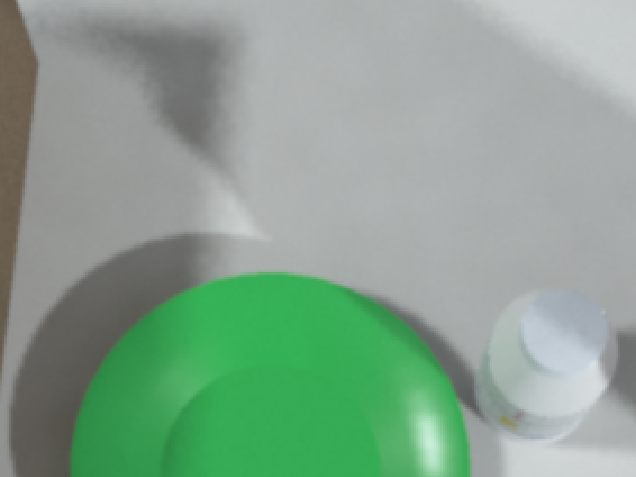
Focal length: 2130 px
depth from camera for the bottle near x=544, y=365
Roughly 74.4 cm.
depth from camera for the spot at x=383, y=354
Roughly 83.6 cm.
depth from camera for the plate near x=270, y=471
Roughly 83.4 cm.
